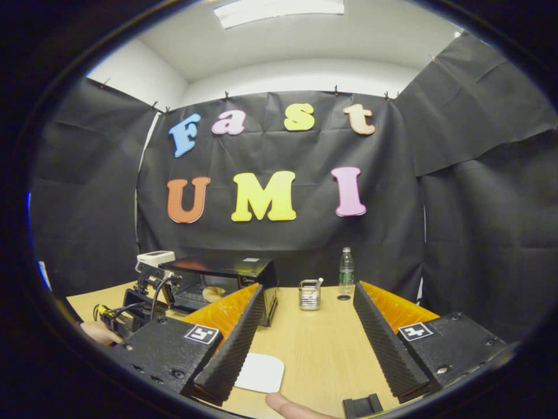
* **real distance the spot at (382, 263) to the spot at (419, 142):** 0.847 m
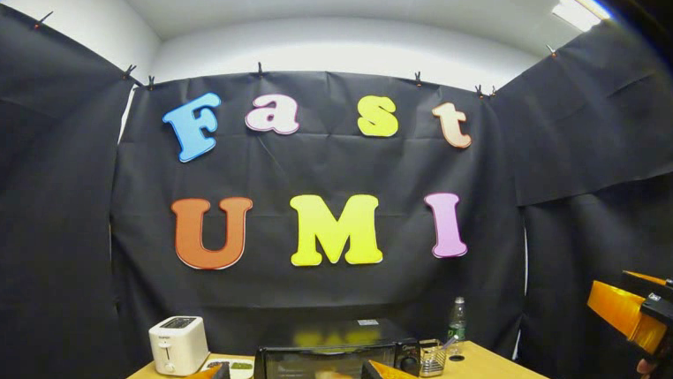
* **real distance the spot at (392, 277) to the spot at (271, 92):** 1.043 m
